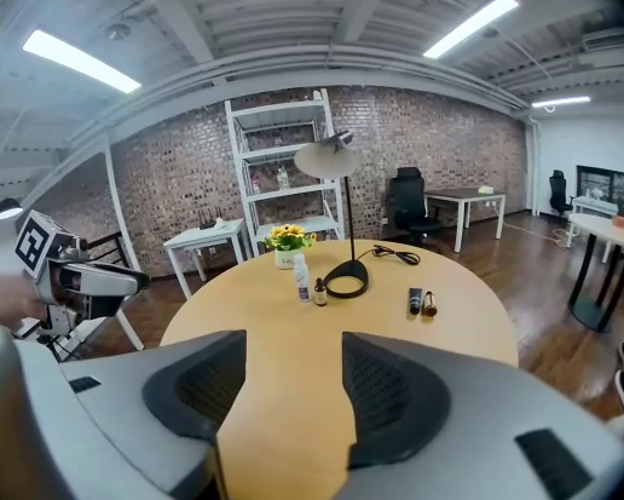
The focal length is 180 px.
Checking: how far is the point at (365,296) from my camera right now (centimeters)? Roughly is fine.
The camera is 53 cm from the point at (365,296).
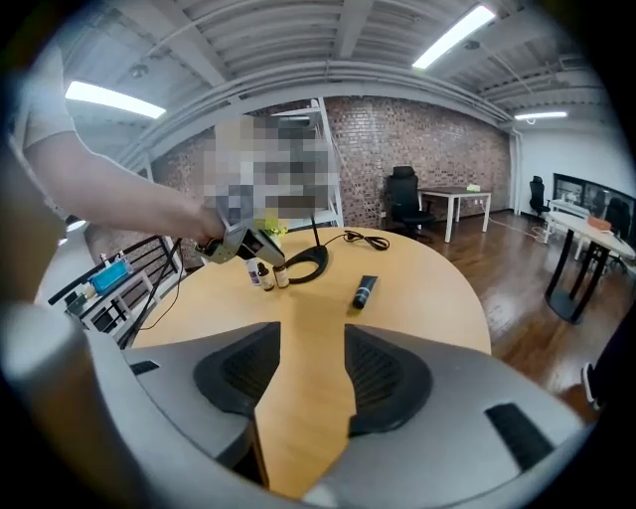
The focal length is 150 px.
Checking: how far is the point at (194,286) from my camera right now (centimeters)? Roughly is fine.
The camera is 49 cm from the point at (194,286).
